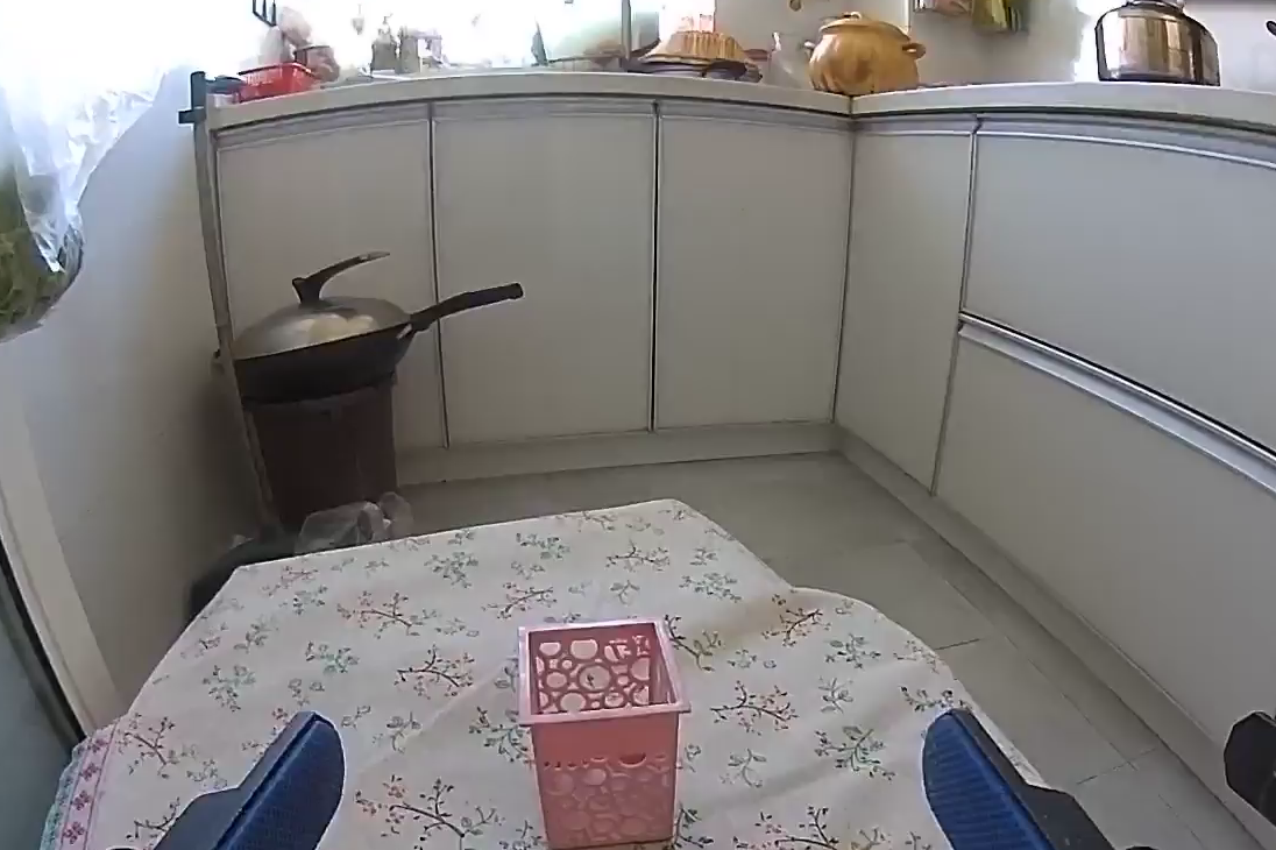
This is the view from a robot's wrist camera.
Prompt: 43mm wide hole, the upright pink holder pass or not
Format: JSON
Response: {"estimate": false}

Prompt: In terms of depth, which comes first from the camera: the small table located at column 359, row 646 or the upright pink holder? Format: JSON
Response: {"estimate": "upright pink holder"}

